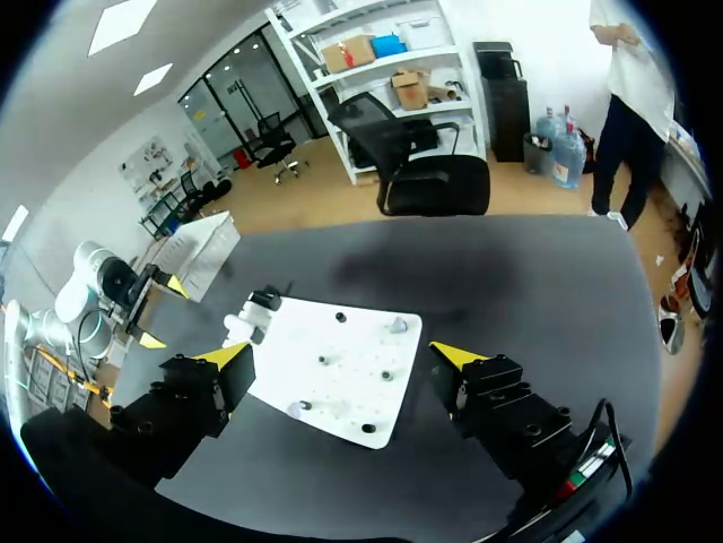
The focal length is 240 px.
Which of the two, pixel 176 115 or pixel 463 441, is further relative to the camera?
pixel 176 115

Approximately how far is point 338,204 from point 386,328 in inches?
71.46

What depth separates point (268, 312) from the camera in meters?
0.364

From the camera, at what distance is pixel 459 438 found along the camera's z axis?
16.6 centimetres

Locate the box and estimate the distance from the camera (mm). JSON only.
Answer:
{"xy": [206, 240], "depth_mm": 488}

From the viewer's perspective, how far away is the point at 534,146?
1179 millimetres

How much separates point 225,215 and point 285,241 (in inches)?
7.97

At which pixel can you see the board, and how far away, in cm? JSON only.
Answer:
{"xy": [340, 379], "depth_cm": 25.2}

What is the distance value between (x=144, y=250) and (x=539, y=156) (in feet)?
16.437

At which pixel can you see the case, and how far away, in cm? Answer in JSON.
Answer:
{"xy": [246, 322], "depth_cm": 30.6}

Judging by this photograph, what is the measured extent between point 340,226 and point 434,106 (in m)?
1.450

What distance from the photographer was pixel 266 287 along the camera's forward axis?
0.420 metres

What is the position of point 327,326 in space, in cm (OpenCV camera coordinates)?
(-2.8, 8.3, 30.8)

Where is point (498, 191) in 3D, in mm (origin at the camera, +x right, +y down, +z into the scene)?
(1055, -505, 1388)

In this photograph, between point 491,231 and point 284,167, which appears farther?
point 284,167

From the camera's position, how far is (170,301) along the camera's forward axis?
54.9 cm

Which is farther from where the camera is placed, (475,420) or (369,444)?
(369,444)

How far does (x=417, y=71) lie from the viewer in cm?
115.7

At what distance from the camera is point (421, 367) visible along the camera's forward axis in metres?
0.234

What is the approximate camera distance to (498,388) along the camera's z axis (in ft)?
0.222
